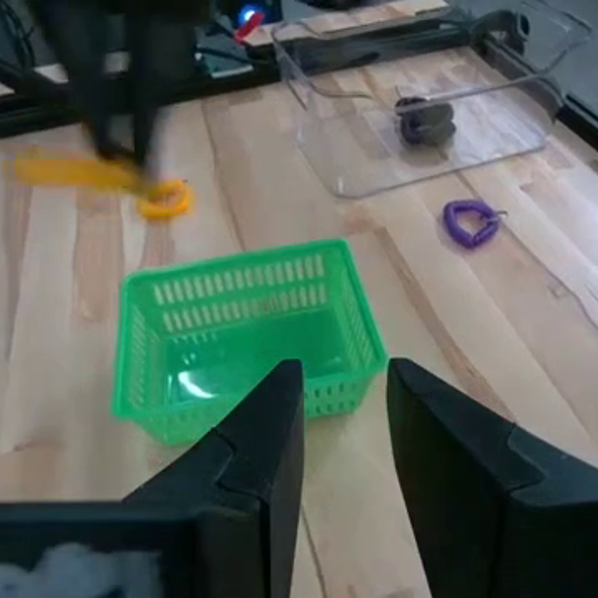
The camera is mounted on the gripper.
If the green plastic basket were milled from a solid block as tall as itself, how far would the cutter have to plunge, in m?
approx. 0.06 m
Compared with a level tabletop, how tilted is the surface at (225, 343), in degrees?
approx. 3°
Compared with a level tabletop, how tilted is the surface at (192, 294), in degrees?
approx. 82°
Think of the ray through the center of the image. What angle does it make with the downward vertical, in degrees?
approx. 43°
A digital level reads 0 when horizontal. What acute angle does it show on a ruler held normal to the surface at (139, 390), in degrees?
approx. 11°
